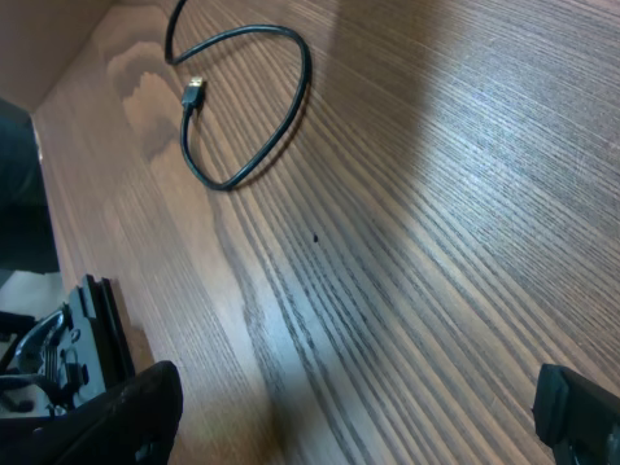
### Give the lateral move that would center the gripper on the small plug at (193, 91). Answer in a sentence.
The left/right displacement of the small plug at (193, 91) relative to the tool tip is 14.9 cm left.

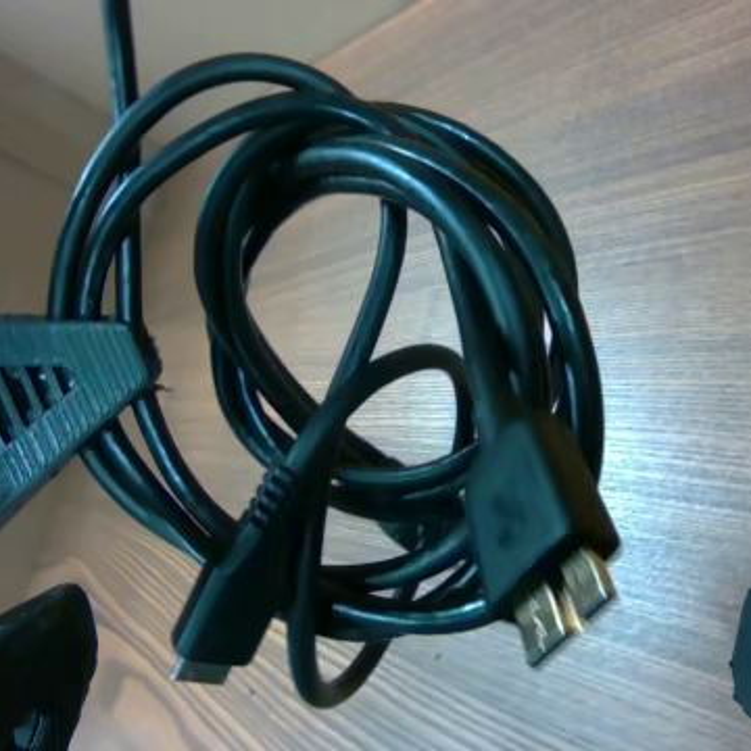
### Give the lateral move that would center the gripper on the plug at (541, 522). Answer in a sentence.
The left/right displacement of the plug at (541, 522) relative to the tool tip is 1.5 cm right.

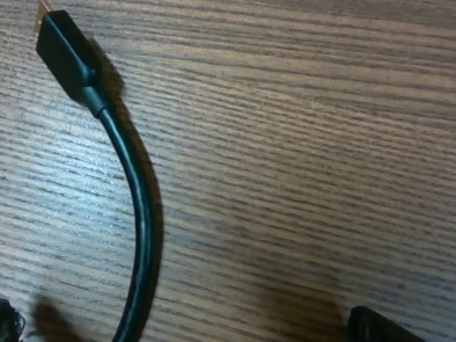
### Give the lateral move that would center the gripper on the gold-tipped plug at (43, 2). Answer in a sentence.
The left/right displacement of the gold-tipped plug at (43, 2) relative to the tool tip is 4.3 cm left.

